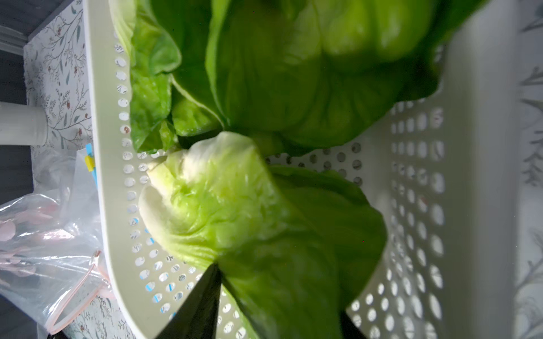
Query: To center the gripper on the white basket at (447,259), go left or right?
Result: Right
Query: The white basket at (447,259) - up or down from the tool axis in the wrist image?
Result: Up
